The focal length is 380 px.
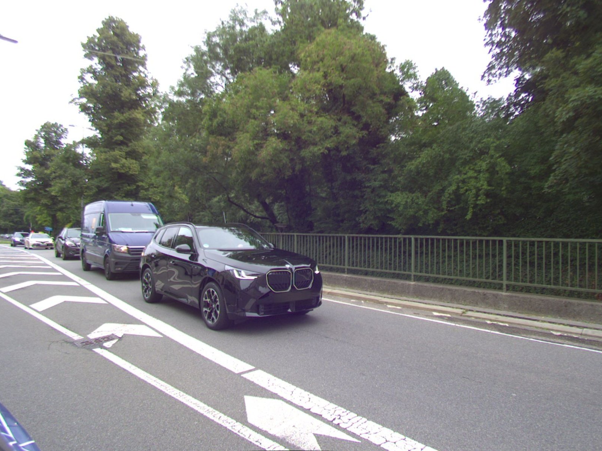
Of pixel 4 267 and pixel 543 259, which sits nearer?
pixel 543 259

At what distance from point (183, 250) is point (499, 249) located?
10840mm

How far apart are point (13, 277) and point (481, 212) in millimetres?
16190

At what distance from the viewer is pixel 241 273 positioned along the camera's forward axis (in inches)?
220

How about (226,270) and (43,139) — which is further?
(43,139)

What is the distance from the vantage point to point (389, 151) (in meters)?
14.6

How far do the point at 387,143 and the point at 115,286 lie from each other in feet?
39.7

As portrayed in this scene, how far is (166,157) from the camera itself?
20027mm

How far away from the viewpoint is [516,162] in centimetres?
1327

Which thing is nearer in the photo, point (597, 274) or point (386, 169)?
point (597, 274)

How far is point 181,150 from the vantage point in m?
20.7

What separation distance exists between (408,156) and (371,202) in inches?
89.3

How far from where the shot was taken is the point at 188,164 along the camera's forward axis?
68.1 feet

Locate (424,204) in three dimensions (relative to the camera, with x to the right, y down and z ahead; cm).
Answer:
(448, -75, 1369)

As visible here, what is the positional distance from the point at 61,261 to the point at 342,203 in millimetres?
14766

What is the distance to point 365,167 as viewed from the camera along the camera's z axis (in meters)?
16.0

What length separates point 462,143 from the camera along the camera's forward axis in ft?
39.6

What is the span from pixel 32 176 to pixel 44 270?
143ft

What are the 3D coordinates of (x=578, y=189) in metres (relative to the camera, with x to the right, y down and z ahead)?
(8.25, -1.05, 11.33)

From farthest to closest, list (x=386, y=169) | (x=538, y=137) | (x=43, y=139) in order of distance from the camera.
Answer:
(x=43, y=139)
(x=386, y=169)
(x=538, y=137)

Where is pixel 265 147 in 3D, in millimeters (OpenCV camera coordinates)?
(-1226, -2618, 12940)

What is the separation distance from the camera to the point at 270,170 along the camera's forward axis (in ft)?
43.2

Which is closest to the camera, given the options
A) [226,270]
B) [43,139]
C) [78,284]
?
[226,270]
